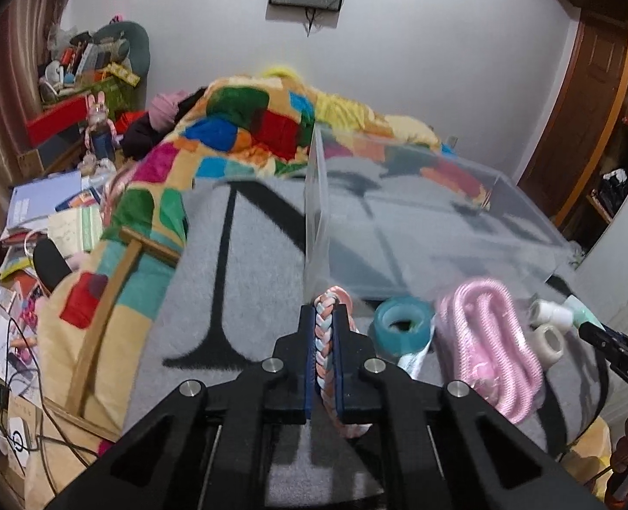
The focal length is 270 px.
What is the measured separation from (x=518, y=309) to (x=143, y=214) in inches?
21.14

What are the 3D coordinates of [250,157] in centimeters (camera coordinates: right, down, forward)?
(-15.1, -22.8, 58.8)

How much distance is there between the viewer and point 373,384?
0.234 feet

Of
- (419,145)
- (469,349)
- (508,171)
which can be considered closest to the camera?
(469,349)

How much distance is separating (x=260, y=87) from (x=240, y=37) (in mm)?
1011

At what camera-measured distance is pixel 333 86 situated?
144.2 centimetres

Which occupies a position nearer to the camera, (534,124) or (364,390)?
(364,390)

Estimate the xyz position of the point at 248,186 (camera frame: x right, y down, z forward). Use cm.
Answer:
(-7.3, -7.6, 28.7)

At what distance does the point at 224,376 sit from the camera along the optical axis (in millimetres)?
139

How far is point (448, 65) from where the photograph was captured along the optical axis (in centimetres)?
128.8

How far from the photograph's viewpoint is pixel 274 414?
63mm

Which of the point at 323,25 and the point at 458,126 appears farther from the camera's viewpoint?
the point at 458,126

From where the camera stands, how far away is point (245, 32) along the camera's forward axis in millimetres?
1122

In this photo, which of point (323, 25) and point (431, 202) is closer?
point (431, 202)

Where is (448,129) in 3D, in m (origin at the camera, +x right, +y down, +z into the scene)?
(1.004, -0.941, 1.672)

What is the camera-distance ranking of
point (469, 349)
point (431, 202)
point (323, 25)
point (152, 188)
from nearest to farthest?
point (469, 349) < point (431, 202) < point (152, 188) < point (323, 25)

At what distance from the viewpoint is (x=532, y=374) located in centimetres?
12.8

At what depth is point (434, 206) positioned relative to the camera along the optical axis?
1.050 feet

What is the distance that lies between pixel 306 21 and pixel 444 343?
1691mm

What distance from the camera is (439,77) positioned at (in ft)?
4.47

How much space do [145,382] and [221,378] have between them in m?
0.05

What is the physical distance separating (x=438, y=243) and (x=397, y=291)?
5.3cm

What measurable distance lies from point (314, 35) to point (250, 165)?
125.0 cm
